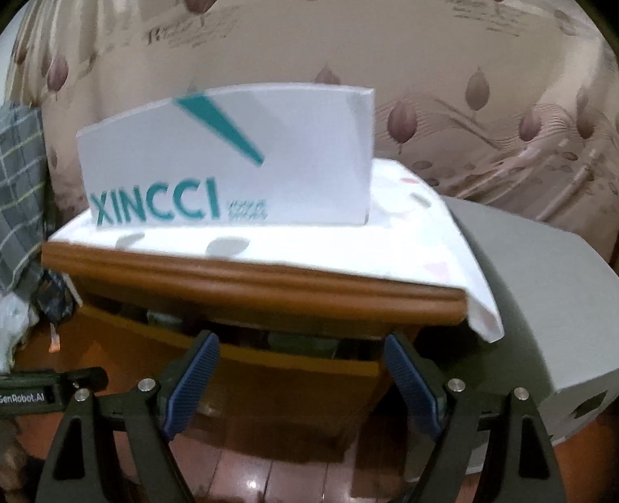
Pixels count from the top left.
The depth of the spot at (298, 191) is seven inches.
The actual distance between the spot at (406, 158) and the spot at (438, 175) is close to three inches.
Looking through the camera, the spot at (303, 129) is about six inches away.
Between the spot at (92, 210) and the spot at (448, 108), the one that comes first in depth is the spot at (92, 210).
